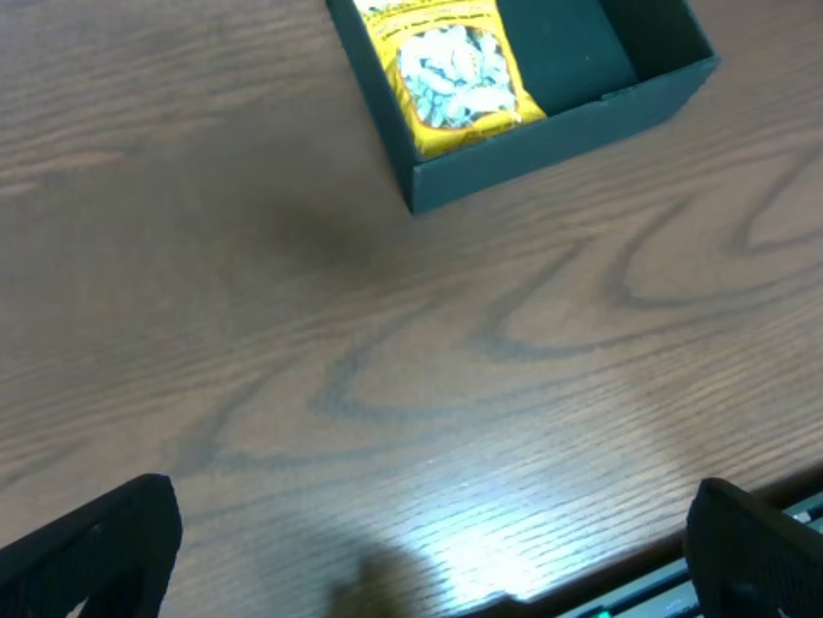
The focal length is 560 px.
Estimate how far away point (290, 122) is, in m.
0.400
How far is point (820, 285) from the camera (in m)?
0.387
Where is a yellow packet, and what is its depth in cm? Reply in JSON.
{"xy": [436, 36], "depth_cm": 37.4}
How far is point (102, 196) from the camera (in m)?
0.386
